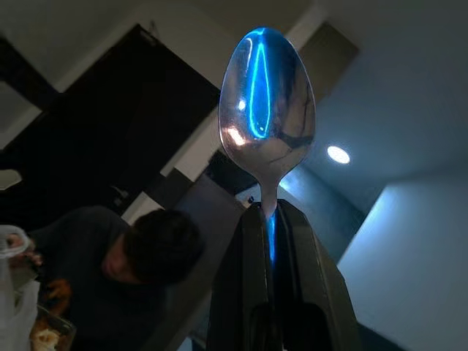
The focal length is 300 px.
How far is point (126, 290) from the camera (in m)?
0.873
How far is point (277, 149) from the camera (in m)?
0.120
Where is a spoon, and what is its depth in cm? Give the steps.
Pixel: (266, 102)
Edges: (218, 122), (315, 122)
Span in the image = 315 - 218 = 97 px
True span ≈ 4.1 cm
Distance from the camera = focal length · true span / span in the image = 300 · 4.1 / 97 = 12.7 cm
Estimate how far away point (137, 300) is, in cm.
88.4
